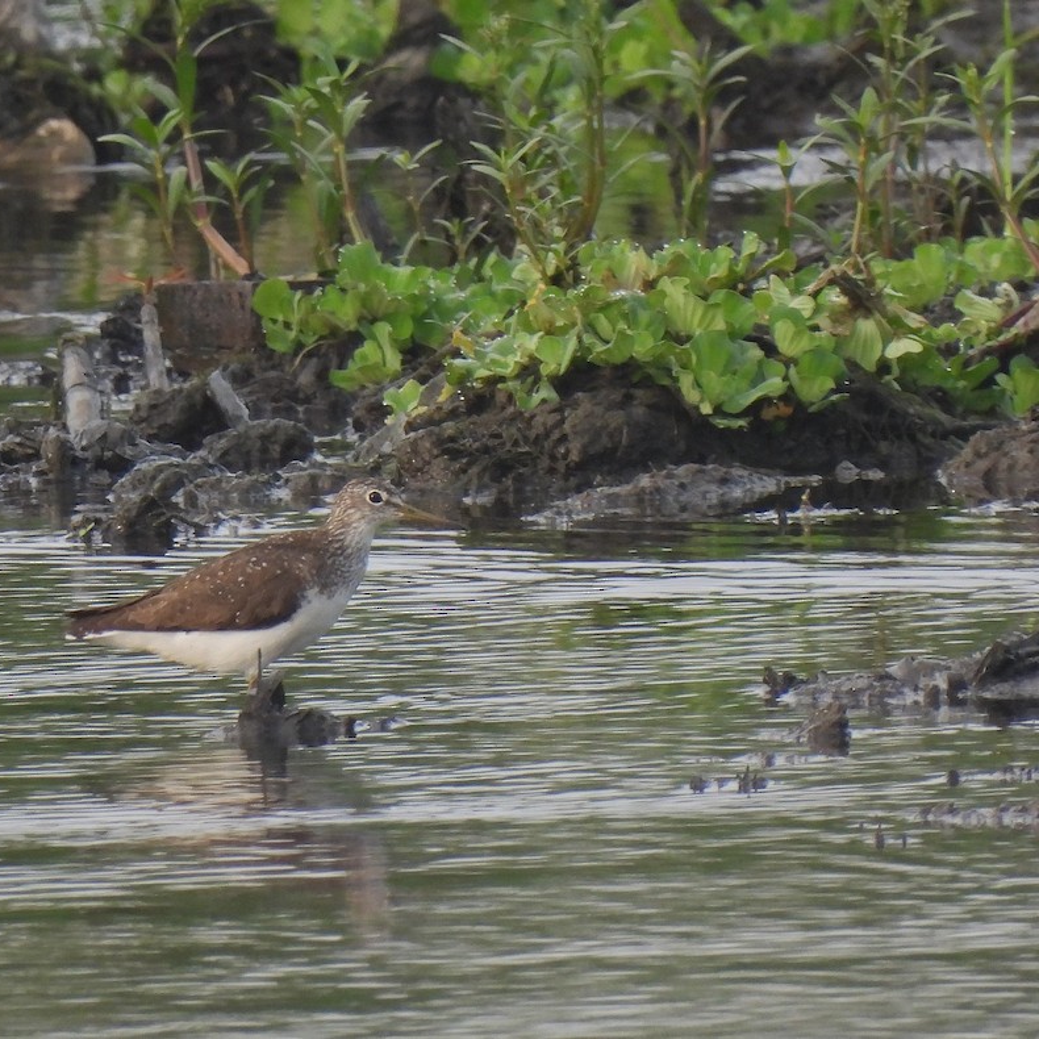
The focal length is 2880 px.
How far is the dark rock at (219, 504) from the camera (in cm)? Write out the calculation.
Edges: (178, 511), (274, 484)
Real size ≈ 38.5 cm
Apparent size = sqrt((274 - 178)^2 + (511 - 484)^2) = 100 px
Depth = focal length * real size / apparent size = 2880 * 38.5 / 100 = 1108.8 cm
